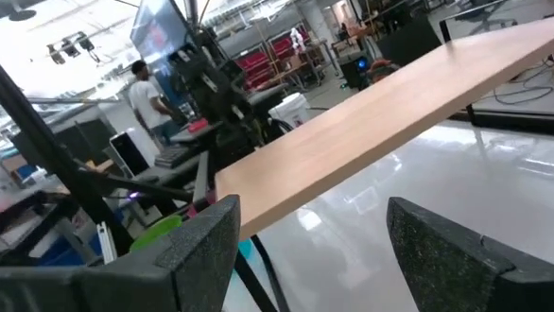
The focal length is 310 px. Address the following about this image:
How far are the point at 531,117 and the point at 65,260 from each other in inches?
123.87

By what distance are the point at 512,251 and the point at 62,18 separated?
15.764ft

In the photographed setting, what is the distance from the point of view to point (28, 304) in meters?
0.04

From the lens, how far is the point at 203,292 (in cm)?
7.3

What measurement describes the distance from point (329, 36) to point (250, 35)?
1134mm

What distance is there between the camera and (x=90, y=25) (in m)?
3.82

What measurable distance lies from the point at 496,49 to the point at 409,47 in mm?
3300

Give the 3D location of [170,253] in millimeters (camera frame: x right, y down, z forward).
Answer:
(-22, 21, 65)

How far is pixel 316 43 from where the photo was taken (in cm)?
439.5

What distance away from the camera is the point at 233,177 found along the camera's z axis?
36.1 cm

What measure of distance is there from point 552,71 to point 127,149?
351.5cm

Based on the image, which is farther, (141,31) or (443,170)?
(141,31)

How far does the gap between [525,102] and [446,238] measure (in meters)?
3.00

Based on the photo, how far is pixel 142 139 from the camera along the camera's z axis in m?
2.07

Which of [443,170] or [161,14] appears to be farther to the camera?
[161,14]

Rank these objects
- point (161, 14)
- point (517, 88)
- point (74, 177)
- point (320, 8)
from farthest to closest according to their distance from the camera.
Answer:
1. point (320, 8)
2. point (517, 88)
3. point (161, 14)
4. point (74, 177)

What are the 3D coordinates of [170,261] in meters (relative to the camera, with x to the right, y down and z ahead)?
(-0.021, 0.021, 0.062)

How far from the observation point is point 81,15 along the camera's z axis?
377.5 centimetres

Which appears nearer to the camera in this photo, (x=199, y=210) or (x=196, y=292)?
(x=196, y=292)

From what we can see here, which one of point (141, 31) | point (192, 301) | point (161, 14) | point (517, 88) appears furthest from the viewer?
point (517, 88)

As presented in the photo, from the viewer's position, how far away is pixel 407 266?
89mm

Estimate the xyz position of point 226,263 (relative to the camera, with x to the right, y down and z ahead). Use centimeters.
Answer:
(-1.5, 3.1, 8.9)

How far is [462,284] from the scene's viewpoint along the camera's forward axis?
6.5cm
